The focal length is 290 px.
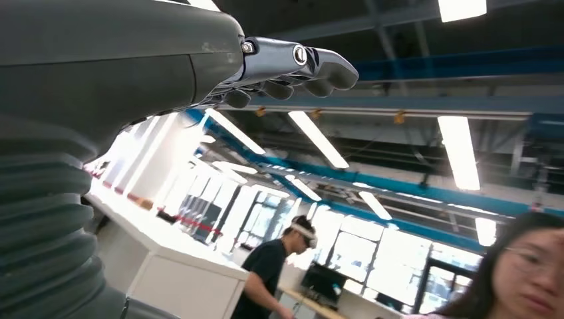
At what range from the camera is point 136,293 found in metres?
0.394
